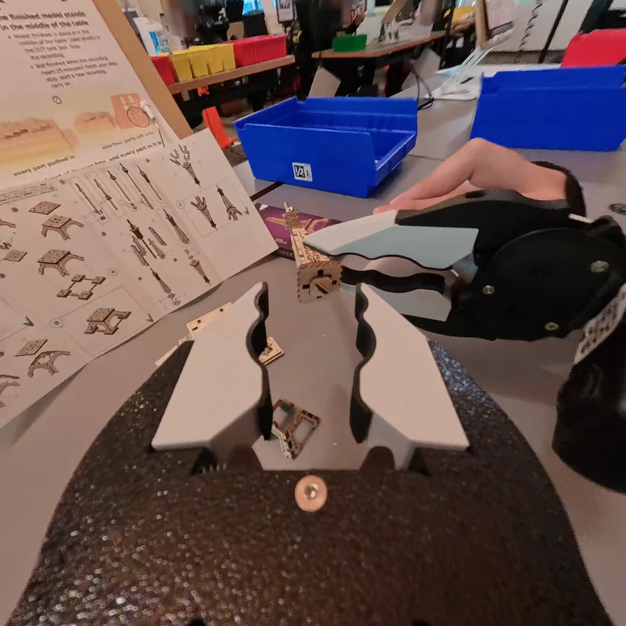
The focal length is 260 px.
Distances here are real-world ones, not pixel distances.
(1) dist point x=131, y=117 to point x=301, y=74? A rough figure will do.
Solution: 3.71 meters
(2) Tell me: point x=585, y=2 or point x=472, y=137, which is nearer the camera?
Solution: Point x=472, y=137
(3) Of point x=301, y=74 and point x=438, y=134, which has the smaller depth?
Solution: Point x=438, y=134
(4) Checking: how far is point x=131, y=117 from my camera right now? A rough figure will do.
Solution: 0.31 meters
